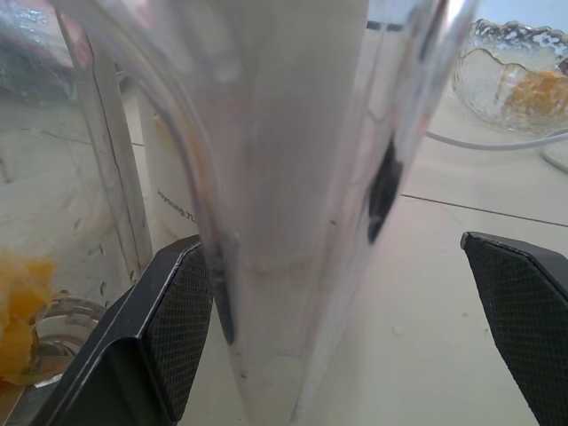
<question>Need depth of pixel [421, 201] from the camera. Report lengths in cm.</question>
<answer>Approximately 25.6 cm.</answer>
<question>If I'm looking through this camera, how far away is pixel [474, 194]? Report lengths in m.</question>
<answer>About 0.270 m from the camera.</answer>
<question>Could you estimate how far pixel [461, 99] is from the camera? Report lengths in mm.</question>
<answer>367 mm.</answer>
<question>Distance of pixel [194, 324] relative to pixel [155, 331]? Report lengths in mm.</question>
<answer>About 16 mm, straight-line.</answer>
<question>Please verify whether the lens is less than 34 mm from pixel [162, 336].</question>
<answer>no</answer>
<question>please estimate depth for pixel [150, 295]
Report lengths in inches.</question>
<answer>The depth is 2.5 in.</answer>
